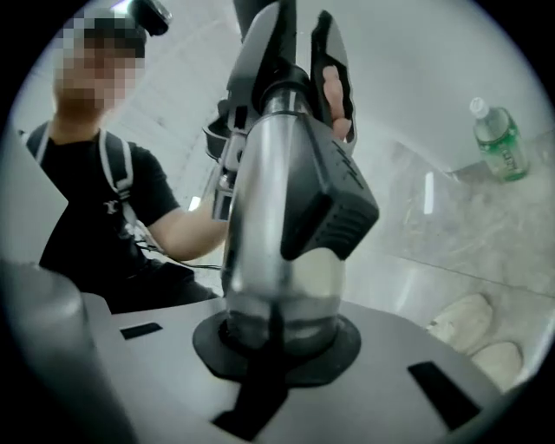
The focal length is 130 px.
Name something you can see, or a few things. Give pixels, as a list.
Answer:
- silver wand (270, 199)

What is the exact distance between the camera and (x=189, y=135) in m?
2.155

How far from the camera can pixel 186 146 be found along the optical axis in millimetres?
2221

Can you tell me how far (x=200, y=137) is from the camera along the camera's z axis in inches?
94.13
